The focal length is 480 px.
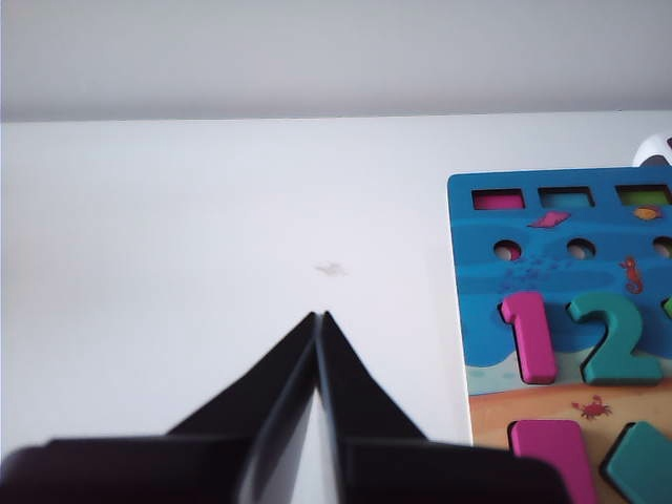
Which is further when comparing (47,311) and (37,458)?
(47,311)

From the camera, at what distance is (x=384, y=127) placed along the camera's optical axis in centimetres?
52.1

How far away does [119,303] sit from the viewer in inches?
12.26

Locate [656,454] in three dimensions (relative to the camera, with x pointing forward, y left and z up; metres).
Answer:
(0.167, -0.110, -0.071)

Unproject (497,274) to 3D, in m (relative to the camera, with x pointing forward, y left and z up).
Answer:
(0.235, -0.075, -0.011)

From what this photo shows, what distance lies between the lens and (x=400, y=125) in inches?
20.63

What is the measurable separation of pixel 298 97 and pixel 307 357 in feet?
1.74

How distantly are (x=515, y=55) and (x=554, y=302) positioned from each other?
0.40 m

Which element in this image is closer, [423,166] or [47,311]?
[47,311]

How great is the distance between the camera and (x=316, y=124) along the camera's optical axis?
544 millimetres

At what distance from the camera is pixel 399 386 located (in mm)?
243

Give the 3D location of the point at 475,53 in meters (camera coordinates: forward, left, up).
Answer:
(0.529, -0.144, 0.221)

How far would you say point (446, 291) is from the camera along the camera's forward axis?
29.7cm

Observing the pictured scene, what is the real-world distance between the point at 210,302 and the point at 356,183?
17.6 centimetres

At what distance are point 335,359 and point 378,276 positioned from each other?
222mm

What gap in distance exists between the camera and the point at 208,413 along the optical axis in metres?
0.07

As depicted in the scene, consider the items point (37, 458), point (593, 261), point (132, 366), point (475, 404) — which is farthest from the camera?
point (132, 366)

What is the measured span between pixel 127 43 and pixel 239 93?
13.7 cm

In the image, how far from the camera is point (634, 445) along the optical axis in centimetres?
17.0

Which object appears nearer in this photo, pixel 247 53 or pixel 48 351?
pixel 48 351

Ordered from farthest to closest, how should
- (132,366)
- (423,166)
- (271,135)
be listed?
(271,135) → (423,166) → (132,366)

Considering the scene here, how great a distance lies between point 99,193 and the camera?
1.447 feet

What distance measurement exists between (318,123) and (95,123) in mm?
295
